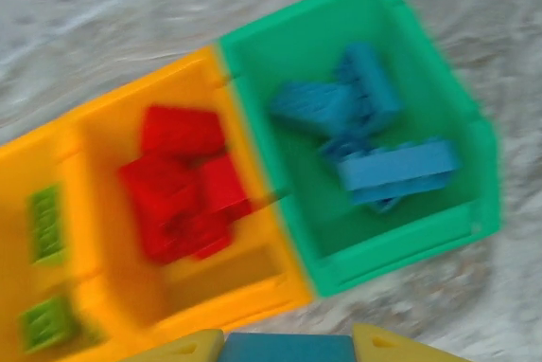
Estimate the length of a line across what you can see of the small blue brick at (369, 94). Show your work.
Physical span ≈ 6.7 cm
Endpoints: (352, 44), (382, 128)
Apparent span = √((382 − 352)² + (128 − 44)²) = 89 px
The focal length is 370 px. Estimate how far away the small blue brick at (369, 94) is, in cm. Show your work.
Depth = focal length × physical span ÷ apparent span = 370 × 6.7 ÷ 89 = 27.9 cm
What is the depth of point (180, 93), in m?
0.27
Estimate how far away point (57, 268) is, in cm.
31.6
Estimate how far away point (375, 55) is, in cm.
27.2
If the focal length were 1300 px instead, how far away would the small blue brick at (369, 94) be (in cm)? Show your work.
Depth = focal length × physical span ÷ apparent span = 1300 × 6.7 ÷ 89 = 97.9 cm
